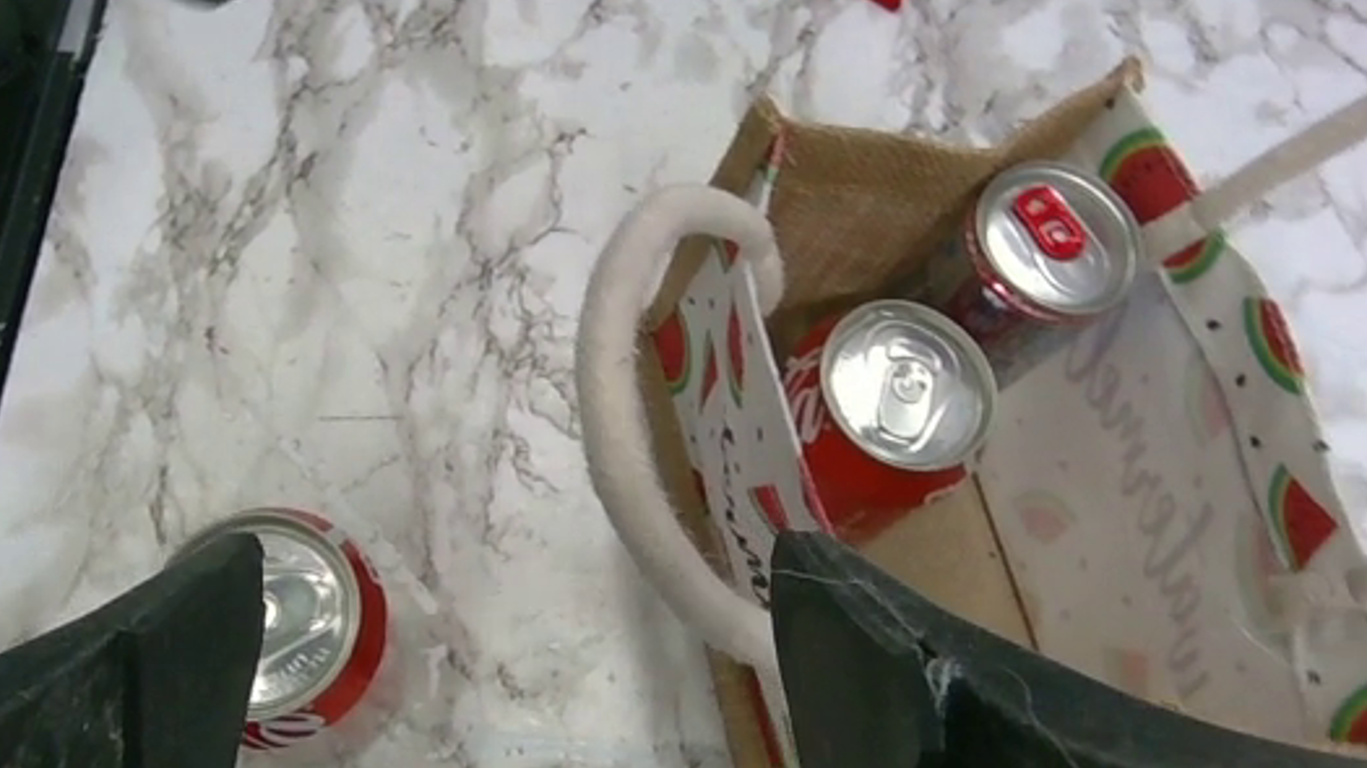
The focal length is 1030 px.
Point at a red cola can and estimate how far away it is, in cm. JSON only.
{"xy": [891, 391], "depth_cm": 30.1}
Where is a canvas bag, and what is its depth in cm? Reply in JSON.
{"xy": [1146, 529], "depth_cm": 33.9}
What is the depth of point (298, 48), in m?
0.463
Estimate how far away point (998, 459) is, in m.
0.405
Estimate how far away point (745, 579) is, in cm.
33.1
